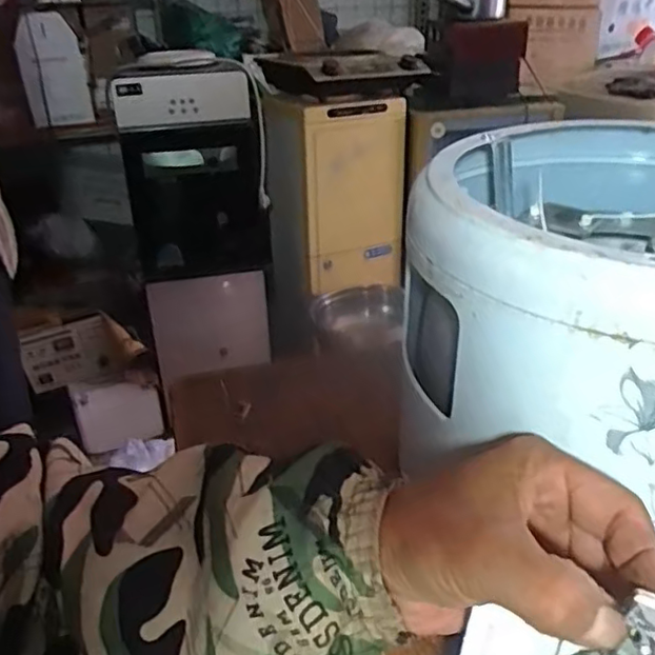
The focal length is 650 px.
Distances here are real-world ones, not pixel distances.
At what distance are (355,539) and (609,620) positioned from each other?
0.319 ft

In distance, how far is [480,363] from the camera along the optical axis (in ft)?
1.044

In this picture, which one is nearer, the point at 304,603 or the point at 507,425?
the point at 304,603

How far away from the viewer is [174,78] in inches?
52.50

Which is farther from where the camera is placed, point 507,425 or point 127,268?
point 127,268

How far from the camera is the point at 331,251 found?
172.2 cm

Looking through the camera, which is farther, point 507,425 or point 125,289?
point 125,289

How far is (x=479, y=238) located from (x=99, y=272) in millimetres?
1918

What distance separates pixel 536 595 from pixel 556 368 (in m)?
0.099

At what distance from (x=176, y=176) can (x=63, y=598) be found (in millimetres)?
1288

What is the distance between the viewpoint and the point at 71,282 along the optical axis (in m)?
2.000

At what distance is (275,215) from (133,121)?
0.569 m

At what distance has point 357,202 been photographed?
5.644 ft

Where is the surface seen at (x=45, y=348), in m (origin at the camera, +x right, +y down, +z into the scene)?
(-0.673, 0.049, 1.543)

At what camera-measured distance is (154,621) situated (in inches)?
11.96

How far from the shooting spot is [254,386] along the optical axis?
1.793 ft

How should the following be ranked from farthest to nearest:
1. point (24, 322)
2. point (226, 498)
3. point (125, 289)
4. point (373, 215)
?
1. point (125, 289)
2. point (373, 215)
3. point (24, 322)
4. point (226, 498)

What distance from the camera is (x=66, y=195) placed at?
73.09 inches

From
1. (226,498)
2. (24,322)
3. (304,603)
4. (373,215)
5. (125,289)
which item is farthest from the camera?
(125,289)

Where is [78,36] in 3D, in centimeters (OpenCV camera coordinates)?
(-65.8, -76.9, 170.5)

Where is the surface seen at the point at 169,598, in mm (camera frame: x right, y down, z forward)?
(-75, 129, 307)

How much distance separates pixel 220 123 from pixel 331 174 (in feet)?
1.155

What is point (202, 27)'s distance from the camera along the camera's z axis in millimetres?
1847
